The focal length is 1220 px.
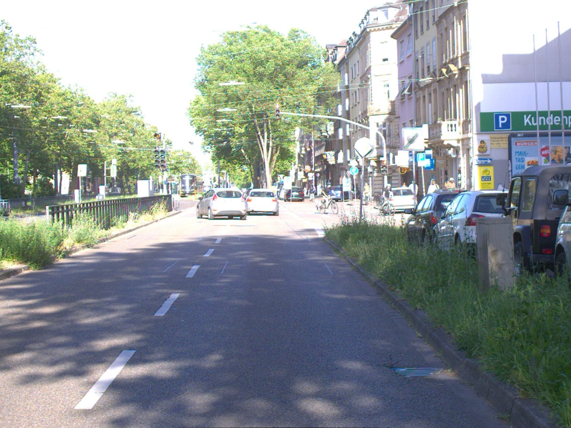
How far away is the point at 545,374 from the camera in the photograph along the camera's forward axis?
825 centimetres

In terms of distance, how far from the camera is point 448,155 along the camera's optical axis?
77.0m

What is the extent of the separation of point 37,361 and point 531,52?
56.9 metres

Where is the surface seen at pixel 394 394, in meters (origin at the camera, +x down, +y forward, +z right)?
(1.38, 9.38, 0.83)

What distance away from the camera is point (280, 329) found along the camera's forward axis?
13.5 metres

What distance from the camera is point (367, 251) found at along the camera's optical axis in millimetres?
24259

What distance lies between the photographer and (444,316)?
1323cm

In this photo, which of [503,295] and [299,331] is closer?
[503,295]

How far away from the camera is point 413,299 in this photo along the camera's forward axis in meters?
15.3

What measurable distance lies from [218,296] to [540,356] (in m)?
8.93

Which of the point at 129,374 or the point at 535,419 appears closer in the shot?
the point at 535,419

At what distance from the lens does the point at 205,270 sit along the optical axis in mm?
22329

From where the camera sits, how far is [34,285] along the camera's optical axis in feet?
60.8

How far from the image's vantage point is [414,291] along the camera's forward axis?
16.1 m

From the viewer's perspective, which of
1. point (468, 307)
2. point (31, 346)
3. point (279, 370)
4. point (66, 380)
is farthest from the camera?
point (468, 307)

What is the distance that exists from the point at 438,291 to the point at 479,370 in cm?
448

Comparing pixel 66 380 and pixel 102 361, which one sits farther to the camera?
pixel 102 361

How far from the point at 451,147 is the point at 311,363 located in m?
61.9

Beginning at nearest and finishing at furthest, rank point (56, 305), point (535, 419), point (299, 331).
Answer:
1. point (535, 419)
2. point (299, 331)
3. point (56, 305)

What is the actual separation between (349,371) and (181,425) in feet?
9.59

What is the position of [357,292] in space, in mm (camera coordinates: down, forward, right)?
(1167, 18314, 1072)

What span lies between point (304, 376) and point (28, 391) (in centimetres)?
231

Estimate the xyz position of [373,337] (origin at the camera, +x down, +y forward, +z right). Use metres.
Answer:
(1.30, 13.02, 0.94)
